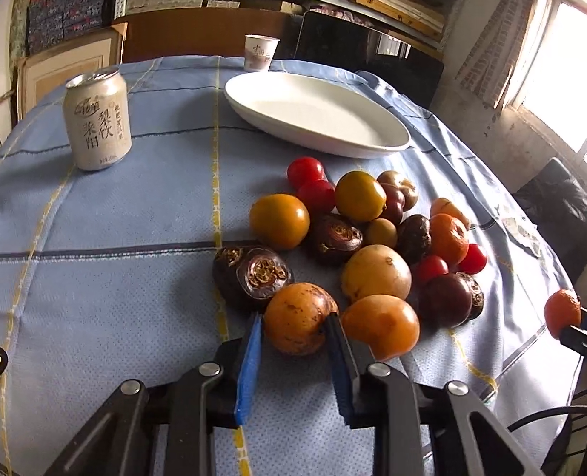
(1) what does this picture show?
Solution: a robot gripper is at a pile of colorful round fruit on a cloth-covered table, with a white plate, a cup and a can nearby.
(2) Checking: how far is the point at [134, 199] from my camera right now? Report lengths in cm. Reply in plain English.
Solution: Its depth is about 18 cm.
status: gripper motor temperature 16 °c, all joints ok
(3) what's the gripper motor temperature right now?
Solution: 16 °c
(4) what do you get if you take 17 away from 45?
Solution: 45 minus 17 is 28.
(5) Next: depth of the point at [382, 57] minus depth of the point at [518, 267]. Report lengths in cm. Reply in plain English.
Solution: 90 cm more distance.
(6) Tell me the depth offset from the brown-speckled orange fruit located at [299, 318] to the dark purple round fruit located at [253, 276]. Report lengths in cm. Reply in plain English.
Solution: About 3 cm further away.
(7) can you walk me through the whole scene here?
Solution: a dark two-fingered gripper is reaching over a table with a blue-grey cloth, closing around an orange round fruit at the front of a pile of red, orange and dark brown ones. behind the pile there's an empty white plate and a small patterned cup, with a pale can off to the left. there's a bright window on the right and some dark and wooden furniture at the back.
